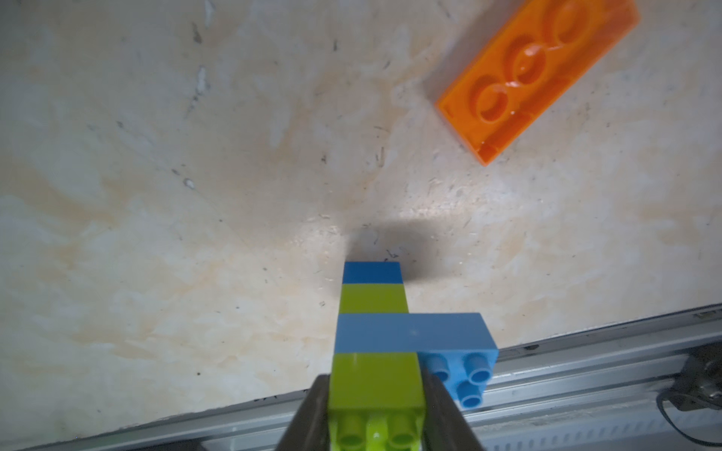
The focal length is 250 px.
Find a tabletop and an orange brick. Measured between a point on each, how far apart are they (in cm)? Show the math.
Tabletop: pixel (176, 175), depth ≈ 11.2 cm
Orange brick: pixel (539, 77), depth ≈ 8.9 cm
Difference in the image plane ≈ 14.7 cm
Depth difference = 11.2 - 8.9 = 2.3 cm
Straight-line distance = √(difference in the image plane² + depth difference²) = √(14.7² + 2.3²) = 14.9 cm
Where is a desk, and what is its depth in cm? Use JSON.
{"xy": [156, 195], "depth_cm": 11.6}
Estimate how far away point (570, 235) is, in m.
0.134
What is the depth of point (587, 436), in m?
0.232
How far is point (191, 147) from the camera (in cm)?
10.6
